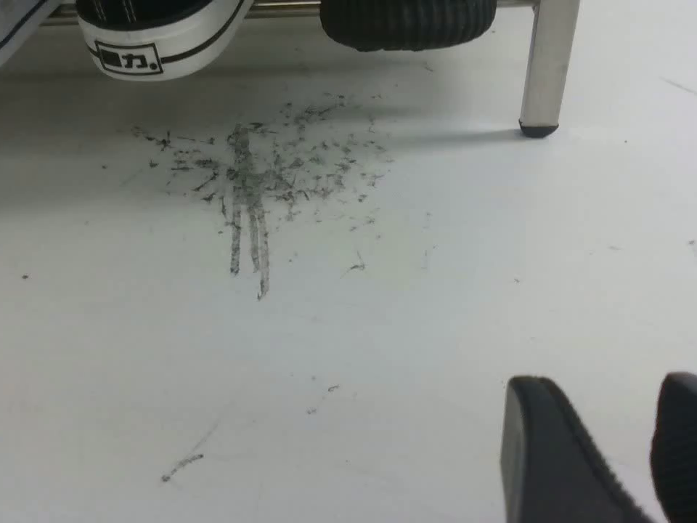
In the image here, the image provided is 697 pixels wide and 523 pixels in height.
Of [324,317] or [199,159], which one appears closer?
[324,317]

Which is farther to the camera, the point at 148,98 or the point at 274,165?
the point at 148,98

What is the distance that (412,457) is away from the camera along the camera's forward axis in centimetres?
24.3

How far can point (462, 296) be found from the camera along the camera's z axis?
0.990 feet

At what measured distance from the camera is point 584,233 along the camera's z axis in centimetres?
33.0

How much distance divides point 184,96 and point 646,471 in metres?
0.361

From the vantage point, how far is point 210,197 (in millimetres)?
366

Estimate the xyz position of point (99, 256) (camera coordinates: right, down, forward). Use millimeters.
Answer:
(-126, -2, 333)

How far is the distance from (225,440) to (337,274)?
99 millimetres

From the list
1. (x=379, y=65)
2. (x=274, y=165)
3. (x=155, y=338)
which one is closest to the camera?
(x=155, y=338)

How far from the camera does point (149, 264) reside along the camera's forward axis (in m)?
0.327

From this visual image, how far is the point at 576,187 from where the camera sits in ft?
1.169

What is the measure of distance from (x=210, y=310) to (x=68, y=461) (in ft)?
0.286

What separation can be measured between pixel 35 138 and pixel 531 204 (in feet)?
1.007

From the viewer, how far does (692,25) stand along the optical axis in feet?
1.626

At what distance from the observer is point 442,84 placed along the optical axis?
448 mm

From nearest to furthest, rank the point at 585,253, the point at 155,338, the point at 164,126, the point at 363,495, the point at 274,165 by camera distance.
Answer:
1. the point at 363,495
2. the point at 155,338
3. the point at 585,253
4. the point at 274,165
5. the point at 164,126

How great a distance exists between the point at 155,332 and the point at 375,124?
198 millimetres

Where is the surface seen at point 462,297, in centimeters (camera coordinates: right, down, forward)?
(5.2, 1.6, 30.1)

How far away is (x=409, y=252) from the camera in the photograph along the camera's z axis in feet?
1.067

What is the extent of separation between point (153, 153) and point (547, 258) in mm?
239

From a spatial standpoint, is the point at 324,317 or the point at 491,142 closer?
the point at 324,317

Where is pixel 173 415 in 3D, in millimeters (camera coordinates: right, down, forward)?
(-70, 62, 261)
